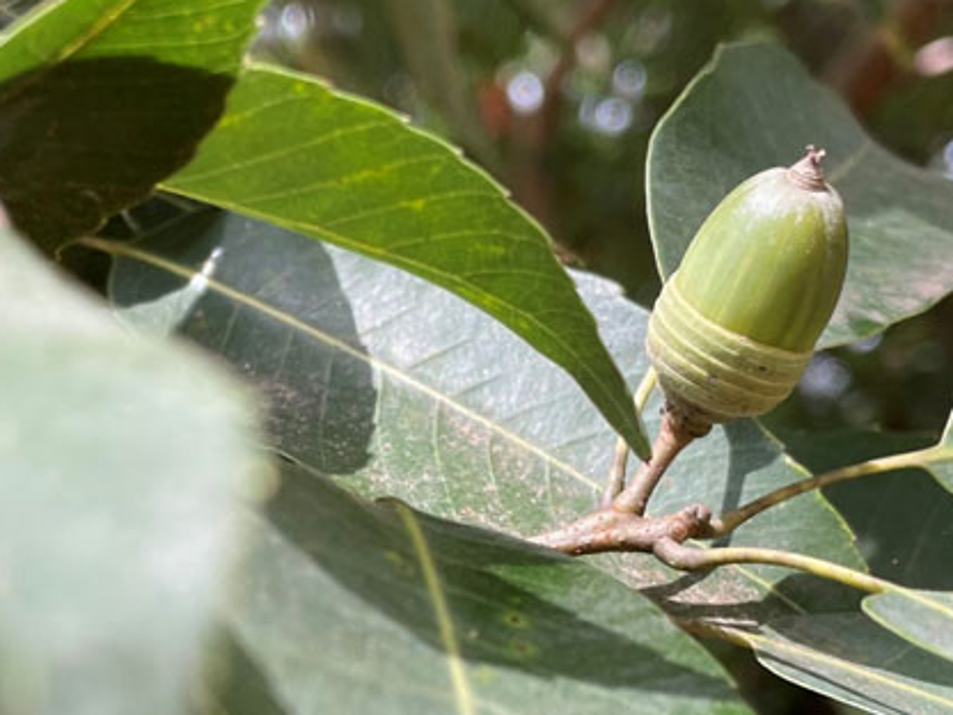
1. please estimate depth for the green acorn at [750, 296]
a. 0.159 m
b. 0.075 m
a
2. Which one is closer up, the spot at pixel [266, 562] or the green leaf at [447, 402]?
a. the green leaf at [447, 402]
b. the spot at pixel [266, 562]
b
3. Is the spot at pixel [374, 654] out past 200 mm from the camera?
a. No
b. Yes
a
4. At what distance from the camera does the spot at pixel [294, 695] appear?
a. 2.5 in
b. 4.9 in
b
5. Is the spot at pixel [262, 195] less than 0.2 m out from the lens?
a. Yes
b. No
a
